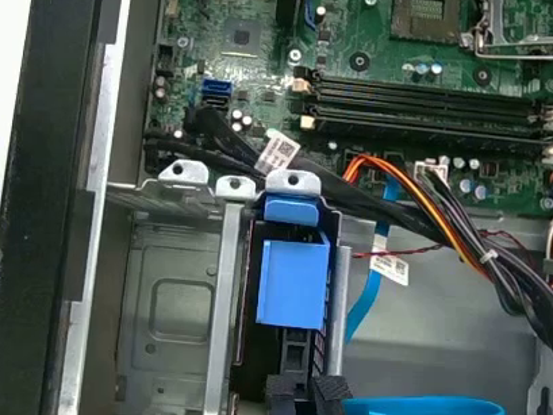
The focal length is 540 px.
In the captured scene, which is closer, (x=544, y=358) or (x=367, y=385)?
(x=544, y=358)

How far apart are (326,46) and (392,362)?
0.634 feet

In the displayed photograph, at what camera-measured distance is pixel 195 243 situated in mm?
318

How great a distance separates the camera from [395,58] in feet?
1.050

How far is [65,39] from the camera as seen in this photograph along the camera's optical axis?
152mm

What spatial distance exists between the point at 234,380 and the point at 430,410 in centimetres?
6.6

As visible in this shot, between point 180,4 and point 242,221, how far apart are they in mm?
194

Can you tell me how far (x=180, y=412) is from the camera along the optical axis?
30.5 cm

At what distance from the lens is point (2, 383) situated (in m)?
0.144

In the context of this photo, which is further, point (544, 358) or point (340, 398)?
point (544, 358)

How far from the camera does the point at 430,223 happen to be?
26.6cm

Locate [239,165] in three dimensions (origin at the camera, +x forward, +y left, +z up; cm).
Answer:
(25.2, 1.7, 2.0)

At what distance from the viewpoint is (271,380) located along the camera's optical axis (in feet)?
0.541

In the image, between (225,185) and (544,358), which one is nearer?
(225,185)

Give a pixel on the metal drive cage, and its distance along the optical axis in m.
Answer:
[171,310], 0.316 m

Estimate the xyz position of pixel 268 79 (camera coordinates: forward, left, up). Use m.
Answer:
(0.314, 0.005, 0.075)

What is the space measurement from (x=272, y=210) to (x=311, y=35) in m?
0.185

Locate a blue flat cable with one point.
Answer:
[421, 414]

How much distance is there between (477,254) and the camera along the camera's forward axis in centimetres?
25.6

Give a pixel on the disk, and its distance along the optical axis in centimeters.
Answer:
[292, 283], 16.7 centimeters
